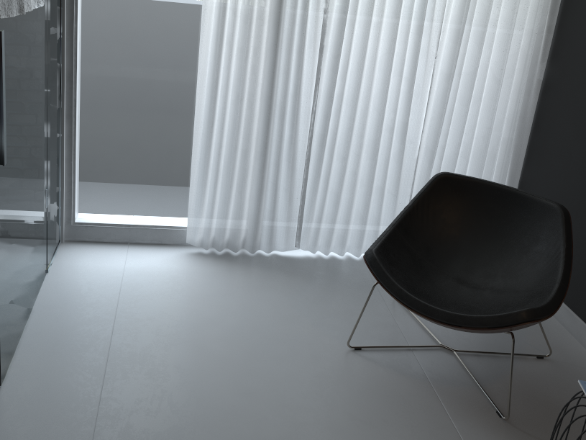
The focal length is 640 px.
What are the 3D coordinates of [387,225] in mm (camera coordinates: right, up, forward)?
(531, -25, 3609)

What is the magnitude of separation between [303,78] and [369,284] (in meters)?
1.12

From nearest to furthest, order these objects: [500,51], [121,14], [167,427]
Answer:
1. [167,427]
2. [121,14]
3. [500,51]

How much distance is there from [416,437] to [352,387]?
320 mm

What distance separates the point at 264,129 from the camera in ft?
10.7

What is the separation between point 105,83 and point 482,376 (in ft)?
7.34

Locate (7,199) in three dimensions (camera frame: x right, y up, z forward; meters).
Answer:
(-1.00, 0.07, 2.20)

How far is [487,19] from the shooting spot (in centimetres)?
318

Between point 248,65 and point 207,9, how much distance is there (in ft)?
1.13

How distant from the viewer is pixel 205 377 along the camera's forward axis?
253 cm

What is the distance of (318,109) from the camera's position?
3.31 m

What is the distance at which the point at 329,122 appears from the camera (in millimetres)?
3334

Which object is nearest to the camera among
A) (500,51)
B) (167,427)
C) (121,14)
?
(167,427)

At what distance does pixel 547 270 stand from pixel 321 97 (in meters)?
1.36

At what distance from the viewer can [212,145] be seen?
3.27m

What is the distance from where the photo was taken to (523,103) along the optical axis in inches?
136

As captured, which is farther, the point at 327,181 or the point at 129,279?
the point at 327,181

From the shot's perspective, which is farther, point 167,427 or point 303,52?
point 303,52

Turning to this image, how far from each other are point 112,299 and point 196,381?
687mm

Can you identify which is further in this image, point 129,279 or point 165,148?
point 165,148

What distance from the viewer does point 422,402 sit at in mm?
2561

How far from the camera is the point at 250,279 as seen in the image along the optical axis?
329cm

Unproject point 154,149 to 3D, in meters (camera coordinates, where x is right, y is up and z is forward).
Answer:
(-0.74, 0.37, 3.35)
